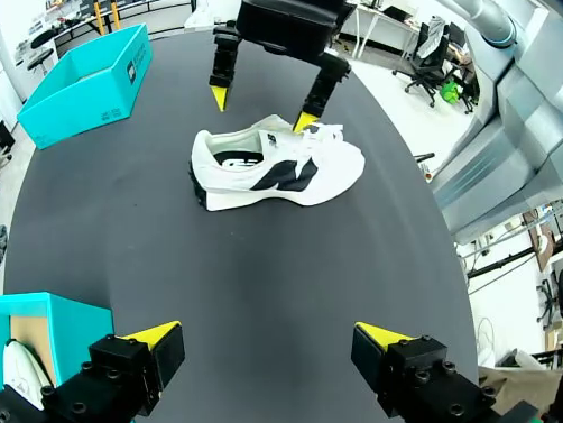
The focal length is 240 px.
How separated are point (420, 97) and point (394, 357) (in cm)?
326.3

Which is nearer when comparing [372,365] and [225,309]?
[372,365]

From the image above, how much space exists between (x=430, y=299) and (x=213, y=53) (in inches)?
34.13

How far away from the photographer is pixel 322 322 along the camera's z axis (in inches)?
12.14

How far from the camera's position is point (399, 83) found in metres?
2.415

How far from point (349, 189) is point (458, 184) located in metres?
0.504

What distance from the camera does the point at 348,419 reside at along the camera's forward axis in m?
0.240

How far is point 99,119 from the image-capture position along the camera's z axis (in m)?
0.398

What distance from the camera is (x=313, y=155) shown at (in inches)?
13.43

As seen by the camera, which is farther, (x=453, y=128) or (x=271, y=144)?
(x=453, y=128)

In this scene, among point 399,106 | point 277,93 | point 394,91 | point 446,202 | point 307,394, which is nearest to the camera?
point 307,394

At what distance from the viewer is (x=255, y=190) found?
0.335 m

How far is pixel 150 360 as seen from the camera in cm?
6.1

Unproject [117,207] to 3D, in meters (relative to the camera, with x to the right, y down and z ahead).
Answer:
(-0.278, -0.015, 0.334)

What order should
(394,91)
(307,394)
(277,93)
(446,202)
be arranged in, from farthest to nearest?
(394,91) → (446,202) → (277,93) → (307,394)

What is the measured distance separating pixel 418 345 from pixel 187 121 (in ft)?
1.680

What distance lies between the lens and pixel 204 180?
30.9 centimetres

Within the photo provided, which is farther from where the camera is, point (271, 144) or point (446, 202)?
point (446, 202)

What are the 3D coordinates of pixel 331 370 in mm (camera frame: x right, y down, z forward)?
(74, 223, 276)

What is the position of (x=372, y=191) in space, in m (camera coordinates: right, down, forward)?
(0.177, -0.042, 0.436)

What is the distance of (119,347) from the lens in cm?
5.4

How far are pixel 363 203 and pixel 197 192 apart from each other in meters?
0.288

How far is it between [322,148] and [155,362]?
33.5cm
